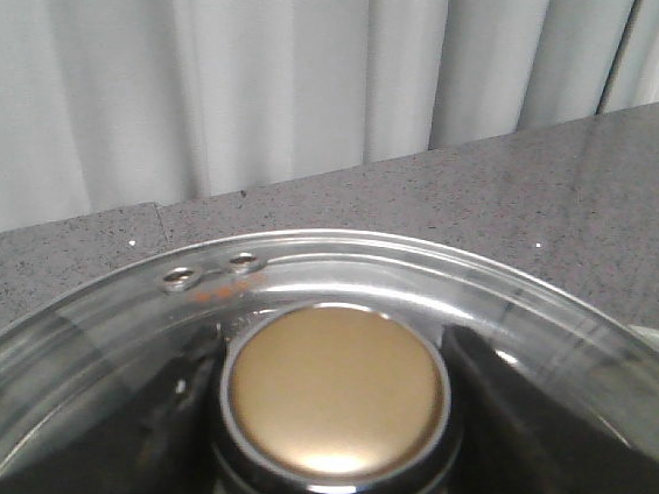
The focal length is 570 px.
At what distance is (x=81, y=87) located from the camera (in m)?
0.404

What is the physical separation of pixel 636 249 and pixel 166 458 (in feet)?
1.516

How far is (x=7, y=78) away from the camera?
1.250 feet

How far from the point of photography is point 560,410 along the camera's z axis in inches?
3.17

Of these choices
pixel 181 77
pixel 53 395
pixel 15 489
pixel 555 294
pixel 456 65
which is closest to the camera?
pixel 15 489

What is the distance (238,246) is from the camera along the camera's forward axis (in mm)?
222

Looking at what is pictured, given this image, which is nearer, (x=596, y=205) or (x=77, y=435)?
(x=77, y=435)

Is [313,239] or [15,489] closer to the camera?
[15,489]

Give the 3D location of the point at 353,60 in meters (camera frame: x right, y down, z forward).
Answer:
(0.020, -0.155, 0.472)

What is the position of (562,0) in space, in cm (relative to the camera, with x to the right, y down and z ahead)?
(22.8, -24.1, 56.0)

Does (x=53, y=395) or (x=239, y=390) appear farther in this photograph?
(x=53, y=395)

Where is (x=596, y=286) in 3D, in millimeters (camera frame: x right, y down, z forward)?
(195, 28, 422)

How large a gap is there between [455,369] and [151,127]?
403 mm

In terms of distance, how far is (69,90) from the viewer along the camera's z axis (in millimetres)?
399

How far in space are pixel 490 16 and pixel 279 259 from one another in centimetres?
41.7

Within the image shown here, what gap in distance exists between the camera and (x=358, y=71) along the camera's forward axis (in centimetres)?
48.2

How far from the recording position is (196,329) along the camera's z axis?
8.33 inches

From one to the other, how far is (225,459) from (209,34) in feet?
1.292

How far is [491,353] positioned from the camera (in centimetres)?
9.9

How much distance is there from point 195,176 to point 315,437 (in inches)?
17.26

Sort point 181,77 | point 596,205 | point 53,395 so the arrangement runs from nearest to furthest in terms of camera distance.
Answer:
point 53,395, point 181,77, point 596,205

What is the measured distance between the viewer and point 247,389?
94 millimetres

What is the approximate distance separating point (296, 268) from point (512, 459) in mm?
147
